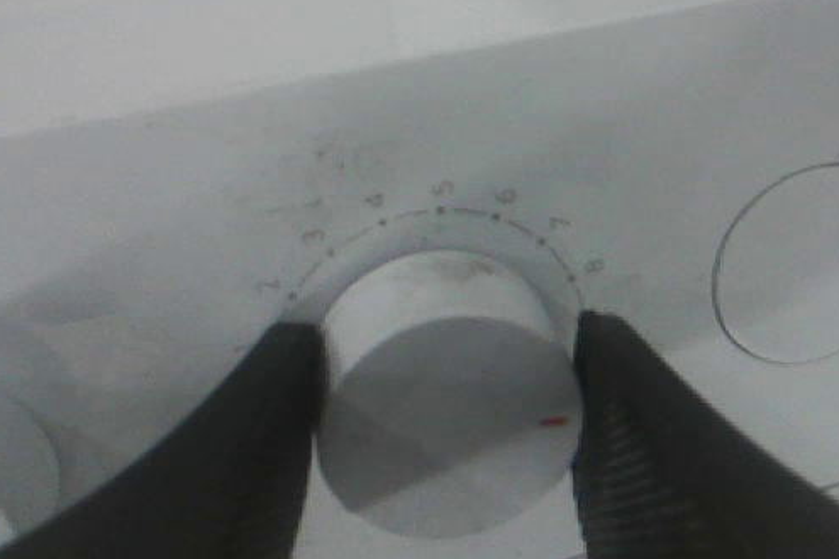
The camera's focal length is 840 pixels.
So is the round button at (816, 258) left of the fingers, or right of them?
Right.
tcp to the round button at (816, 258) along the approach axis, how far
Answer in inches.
0.7 in.
